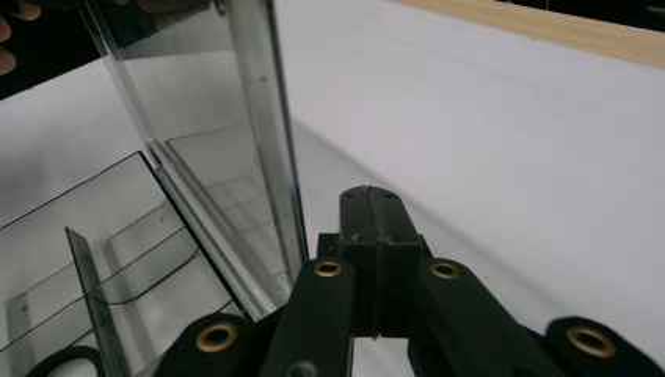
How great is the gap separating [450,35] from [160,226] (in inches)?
12.03

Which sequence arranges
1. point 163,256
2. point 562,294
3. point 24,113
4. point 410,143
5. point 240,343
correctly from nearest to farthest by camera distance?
point 240,343, point 562,294, point 163,256, point 410,143, point 24,113

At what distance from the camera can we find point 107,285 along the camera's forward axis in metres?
0.197

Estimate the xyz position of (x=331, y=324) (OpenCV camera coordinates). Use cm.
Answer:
(0.0, 2.2, 5.5)

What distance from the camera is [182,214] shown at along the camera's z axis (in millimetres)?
176

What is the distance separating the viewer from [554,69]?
267 mm

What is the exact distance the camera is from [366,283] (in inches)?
2.98

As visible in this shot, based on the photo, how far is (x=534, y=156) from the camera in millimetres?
214

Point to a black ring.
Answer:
(61, 362)

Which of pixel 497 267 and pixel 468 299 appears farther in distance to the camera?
pixel 497 267

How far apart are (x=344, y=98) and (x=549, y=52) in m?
0.176

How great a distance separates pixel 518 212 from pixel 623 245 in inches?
1.90

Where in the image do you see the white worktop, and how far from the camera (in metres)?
(486, 124), 0.240 metres

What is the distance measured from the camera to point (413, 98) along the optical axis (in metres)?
0.274

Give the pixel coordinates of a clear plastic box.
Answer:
(94,266)

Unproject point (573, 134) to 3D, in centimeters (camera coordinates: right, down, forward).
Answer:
(15.7, -3.5, 22.0)

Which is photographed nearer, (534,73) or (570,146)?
(570,146)

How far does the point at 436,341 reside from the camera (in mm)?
61

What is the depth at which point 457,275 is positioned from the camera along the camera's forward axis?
0.221 feet

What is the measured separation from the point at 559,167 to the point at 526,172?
0.019 metres
